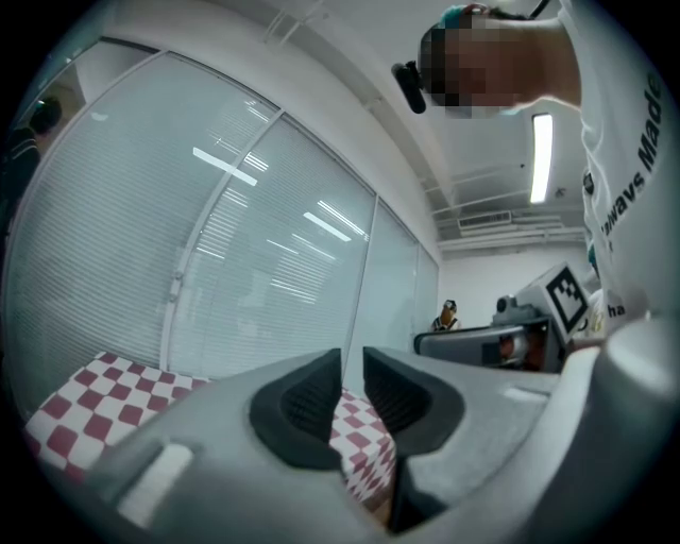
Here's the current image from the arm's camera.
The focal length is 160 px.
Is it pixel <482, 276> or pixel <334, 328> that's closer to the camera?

Pixel <334, 328>

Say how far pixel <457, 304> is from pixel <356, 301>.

8.2 feet

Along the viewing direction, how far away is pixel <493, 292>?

7.5 feet

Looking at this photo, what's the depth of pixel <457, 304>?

8.7 feet

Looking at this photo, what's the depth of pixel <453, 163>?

6.0 feet

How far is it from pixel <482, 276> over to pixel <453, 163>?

7.0 feet

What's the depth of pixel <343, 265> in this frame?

3.9 feet

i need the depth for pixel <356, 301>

4.2 feet

